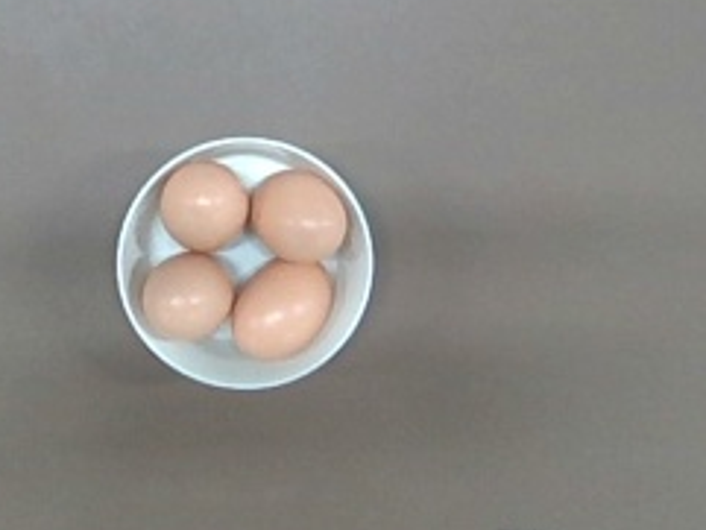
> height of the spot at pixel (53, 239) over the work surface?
approx. 0 millimetres
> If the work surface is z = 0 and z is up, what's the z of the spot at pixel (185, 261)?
approx. 44 millimetres
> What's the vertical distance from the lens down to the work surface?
approx. 568 millimetres
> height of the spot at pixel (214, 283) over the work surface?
approx. 48 millimetres
